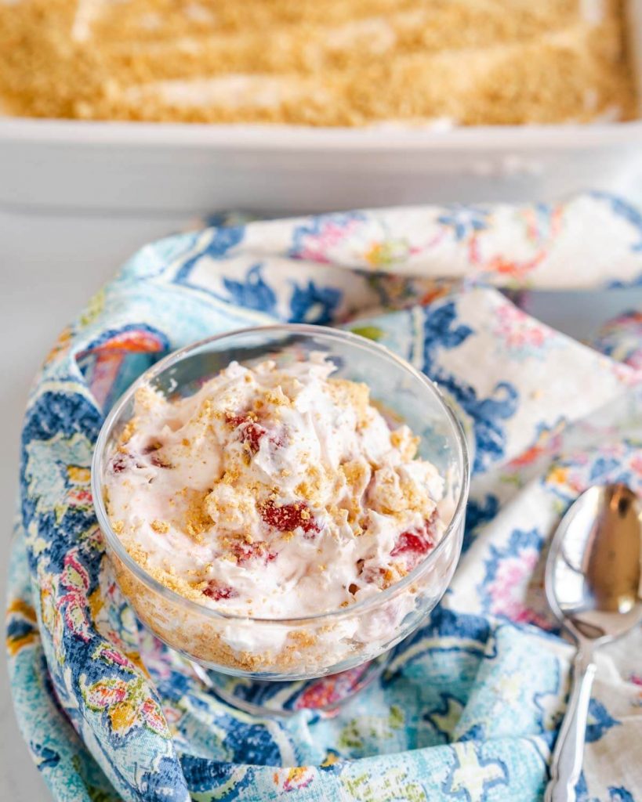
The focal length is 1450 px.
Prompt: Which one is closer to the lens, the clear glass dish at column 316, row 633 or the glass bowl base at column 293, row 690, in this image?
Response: the clear glass dish

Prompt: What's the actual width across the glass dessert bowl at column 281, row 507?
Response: I'd say 10.4 centimeters.

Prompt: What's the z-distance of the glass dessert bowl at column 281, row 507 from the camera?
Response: Depth: 38.6 centimeters.

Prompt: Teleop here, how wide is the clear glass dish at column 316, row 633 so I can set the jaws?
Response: Best guess: 10.4 centimeters.

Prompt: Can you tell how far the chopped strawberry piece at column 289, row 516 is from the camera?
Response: That's 38.5 centimeters.

